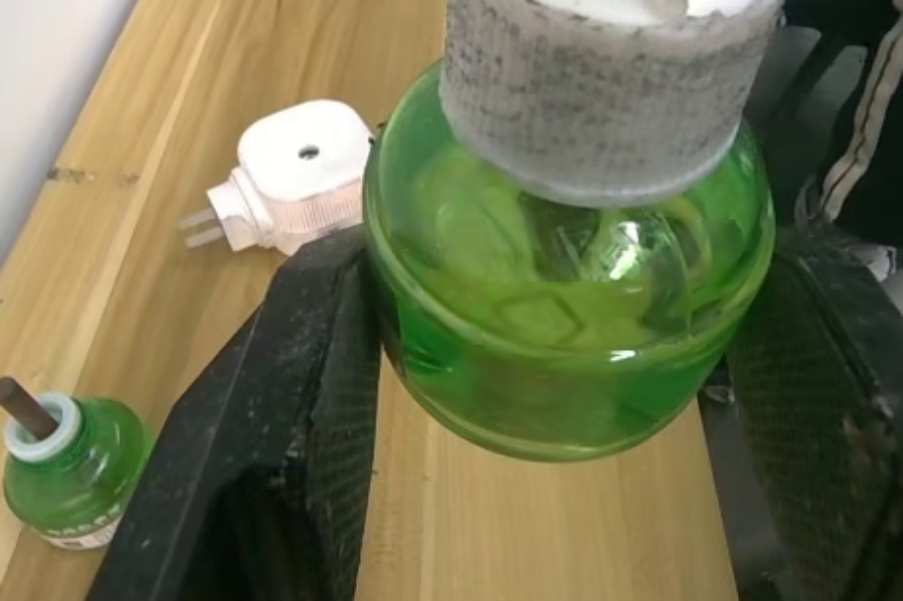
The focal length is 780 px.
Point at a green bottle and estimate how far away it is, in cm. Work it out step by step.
Pixel: (553, 329)
Opposite edges: (369, 241), (744, 315)
Size in the image = √((744 − 369)² + (315 − 241)²) = 382 px
Physical size ≈ 3.7 cm
Distance from the camera = focal length × physical size ÷ size in the image = 780 × 3.7 ÷ 382 = 7.6 cm
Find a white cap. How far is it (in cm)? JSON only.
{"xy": [292, 192], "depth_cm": 32.2}
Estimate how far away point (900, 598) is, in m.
0.063
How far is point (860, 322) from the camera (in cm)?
6.8
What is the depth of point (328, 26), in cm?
46.0
